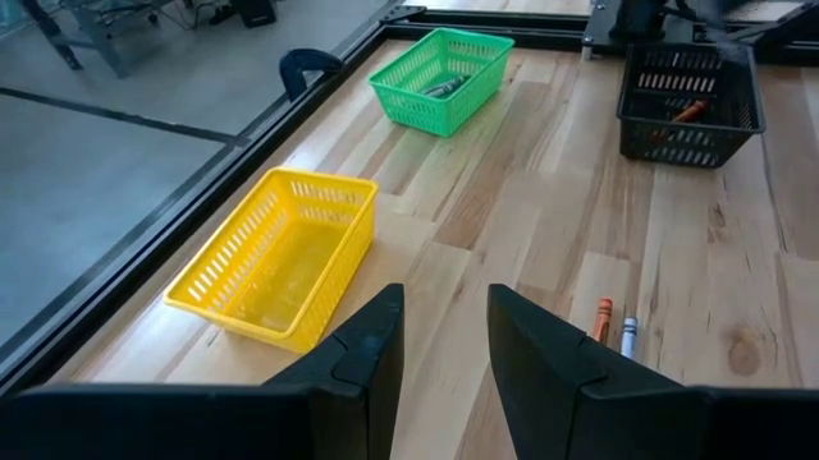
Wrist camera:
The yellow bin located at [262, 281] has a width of 0.115 metres.
